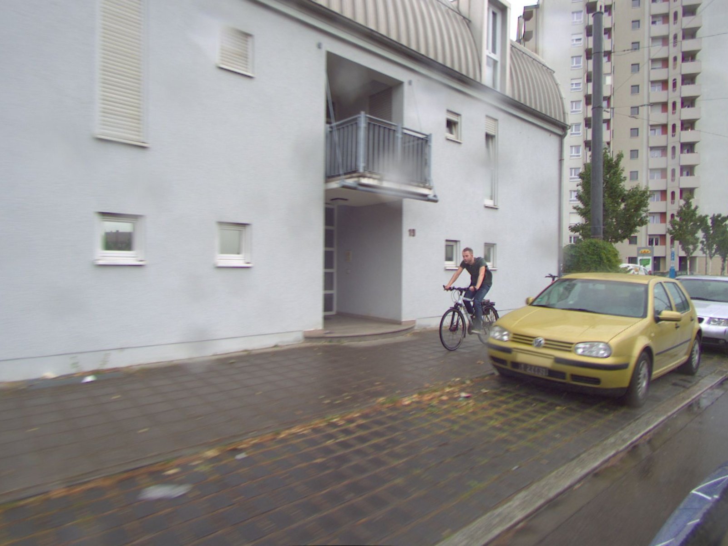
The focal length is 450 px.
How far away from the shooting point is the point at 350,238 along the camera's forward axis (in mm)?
10893

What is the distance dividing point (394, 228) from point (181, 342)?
507 centimetres

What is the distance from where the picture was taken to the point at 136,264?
19.6 feet

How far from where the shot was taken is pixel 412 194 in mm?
8644

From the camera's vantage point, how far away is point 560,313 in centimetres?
573

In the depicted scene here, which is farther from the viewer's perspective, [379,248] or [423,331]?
[379,248]

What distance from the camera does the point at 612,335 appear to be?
4.99m

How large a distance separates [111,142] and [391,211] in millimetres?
5677

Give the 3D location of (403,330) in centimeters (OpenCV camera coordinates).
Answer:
(79, 111, 913)

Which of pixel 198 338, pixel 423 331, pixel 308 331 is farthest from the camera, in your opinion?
pixel 423 331

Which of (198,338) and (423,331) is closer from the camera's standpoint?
(198,338)

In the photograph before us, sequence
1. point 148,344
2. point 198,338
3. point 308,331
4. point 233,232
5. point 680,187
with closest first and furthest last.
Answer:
point 148,344
point 198,338
point 233,232
point 308,331
point 680,187

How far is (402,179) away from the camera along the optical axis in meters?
8.23

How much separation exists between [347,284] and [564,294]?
16.7 ft

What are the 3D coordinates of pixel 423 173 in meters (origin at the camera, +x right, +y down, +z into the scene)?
(1.29, -2.08, 9.90)

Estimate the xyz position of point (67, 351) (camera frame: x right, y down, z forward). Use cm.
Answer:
(-368, 93, 545)

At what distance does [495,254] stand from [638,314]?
6539 millimetres

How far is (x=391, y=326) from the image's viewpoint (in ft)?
29.4

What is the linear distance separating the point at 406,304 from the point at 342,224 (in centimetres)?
270

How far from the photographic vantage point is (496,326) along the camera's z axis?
5876mm

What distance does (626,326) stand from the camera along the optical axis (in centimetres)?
514

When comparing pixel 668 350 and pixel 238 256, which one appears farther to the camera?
pixel 238 256

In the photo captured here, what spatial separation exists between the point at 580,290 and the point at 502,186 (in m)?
5.60
